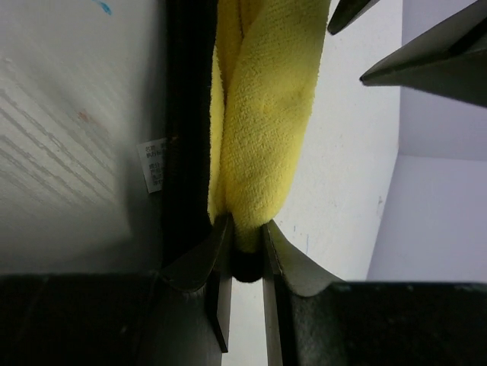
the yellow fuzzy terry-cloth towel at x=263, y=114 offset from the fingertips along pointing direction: 2.1 centimeters.
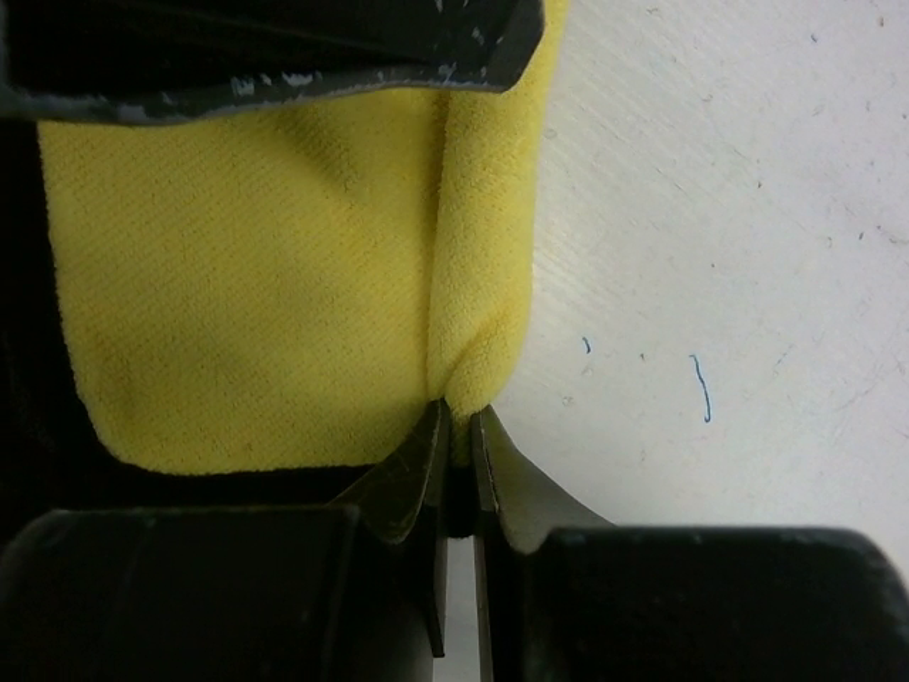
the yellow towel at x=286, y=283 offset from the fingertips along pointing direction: 1.3 centimeters.
